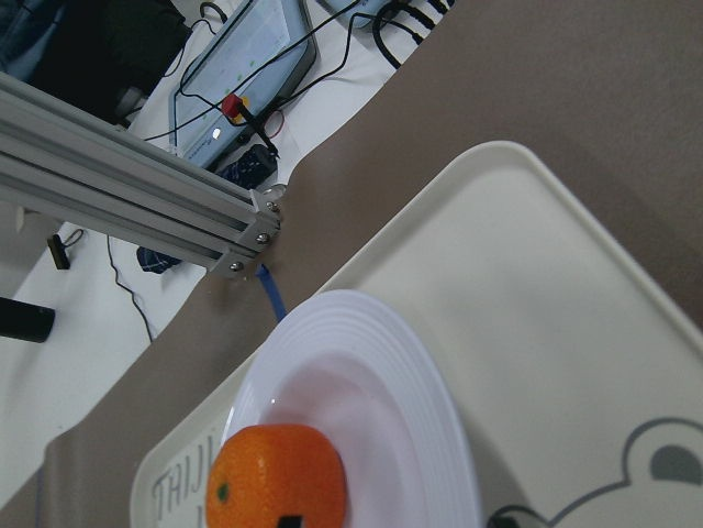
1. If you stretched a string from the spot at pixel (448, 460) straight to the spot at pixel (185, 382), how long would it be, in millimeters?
267 mm
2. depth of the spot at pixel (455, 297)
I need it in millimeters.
247 mm
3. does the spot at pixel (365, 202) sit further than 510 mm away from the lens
No
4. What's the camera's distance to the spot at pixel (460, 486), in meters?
0.153 m
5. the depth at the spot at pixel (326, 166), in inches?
13.4 in
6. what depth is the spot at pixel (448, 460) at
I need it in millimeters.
159 mm
